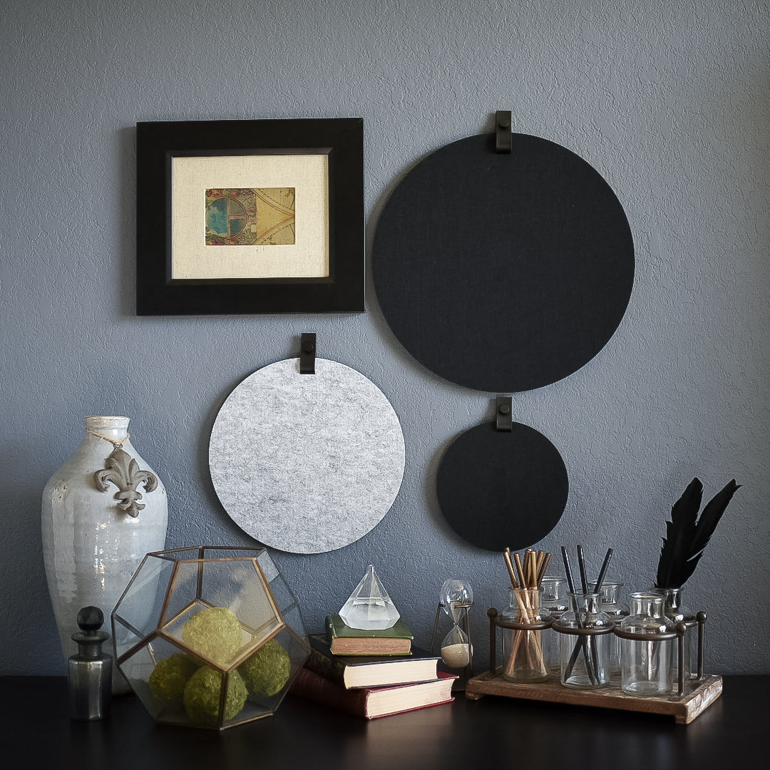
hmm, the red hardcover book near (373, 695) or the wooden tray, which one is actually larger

That's the wooden tray.

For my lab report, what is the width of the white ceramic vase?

Best guess: 0.18 metres.

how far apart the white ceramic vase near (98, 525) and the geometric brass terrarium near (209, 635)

roughly 0.27 metres

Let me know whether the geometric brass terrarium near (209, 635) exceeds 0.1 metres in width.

Yes

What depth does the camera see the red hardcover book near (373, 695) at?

It's about 1.68 metres away.

